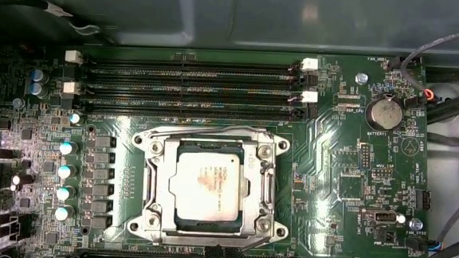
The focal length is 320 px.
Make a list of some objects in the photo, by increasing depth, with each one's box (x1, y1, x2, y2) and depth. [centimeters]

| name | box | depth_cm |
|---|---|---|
| black cable | [400, 33, 459, 92] | 19.5 |
| silver cylindrical capacitor | [54, 205, 74, 221] | 19.6 |
| silver cylindrical capacitor | [56, 186, 76, 201] | 19.7 |
| silver computer processor | [127, 127, 289, 248] | 19.7 |
| silver cylindrical capacitor | [57, 165, 77, 178] | 19.7 |
| silver cylindrical capacitor | [59, 142, 78, 155] | 19.9 |
| silver cylindrical capacitor | [12, 174, 34, 186] | 19.9 |
| silver cylindrical capacitor | [30, 83, 49, 99] | 20.1 |
| silver cylindrical capacitor | [30, 68, 49, 84] | 20.2 |
| black cable | [427, 108, 459, 125] | 21.7 |
| black cable | [427, 132, 459, 147] | 21.7 |

